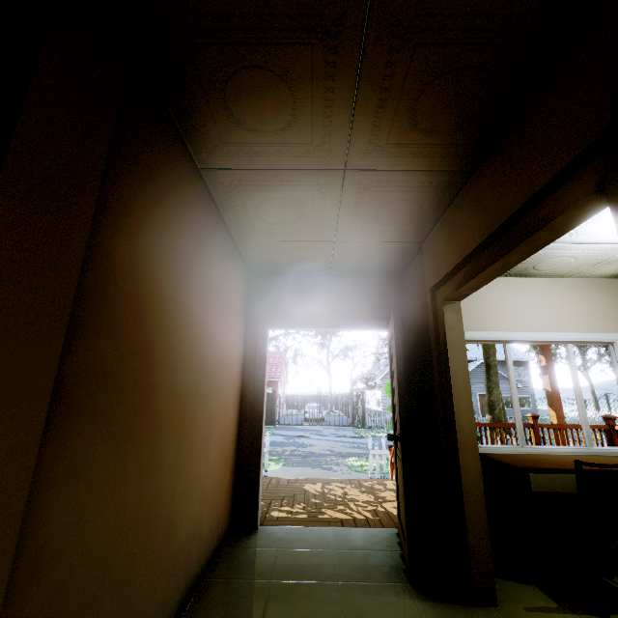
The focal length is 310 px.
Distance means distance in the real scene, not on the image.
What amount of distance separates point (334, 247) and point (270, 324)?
1.23 meters

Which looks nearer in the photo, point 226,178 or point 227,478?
point 226,178

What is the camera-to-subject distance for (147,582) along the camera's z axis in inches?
59.7

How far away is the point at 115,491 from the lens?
1260mm

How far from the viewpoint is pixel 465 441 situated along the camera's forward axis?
7.60ft

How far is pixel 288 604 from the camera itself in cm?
203

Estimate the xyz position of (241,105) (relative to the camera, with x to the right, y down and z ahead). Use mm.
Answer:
(-357, -1081, 1644)

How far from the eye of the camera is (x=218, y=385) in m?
2.64

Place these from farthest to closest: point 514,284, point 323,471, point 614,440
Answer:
point 323,471, point 614,440, point 514,284

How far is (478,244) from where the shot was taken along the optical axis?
2.00 metres

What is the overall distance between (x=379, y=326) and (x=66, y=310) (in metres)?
3.21

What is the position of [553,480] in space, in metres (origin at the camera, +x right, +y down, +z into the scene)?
(2.59, 1.81, 3.27)

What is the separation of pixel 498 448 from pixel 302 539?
89.7 inches

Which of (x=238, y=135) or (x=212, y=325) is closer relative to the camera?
(x=238, y=135)

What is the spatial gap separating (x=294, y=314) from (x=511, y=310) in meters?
2.65

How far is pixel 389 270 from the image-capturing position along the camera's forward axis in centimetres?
375

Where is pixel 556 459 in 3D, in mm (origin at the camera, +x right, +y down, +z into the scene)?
(2284, 1385, 2850)

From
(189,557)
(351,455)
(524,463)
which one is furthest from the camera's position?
(351,455)

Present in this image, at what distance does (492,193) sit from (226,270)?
6.98ft

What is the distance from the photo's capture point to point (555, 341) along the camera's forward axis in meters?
3.68

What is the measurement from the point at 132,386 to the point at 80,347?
379 millimetres

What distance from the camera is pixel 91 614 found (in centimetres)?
113
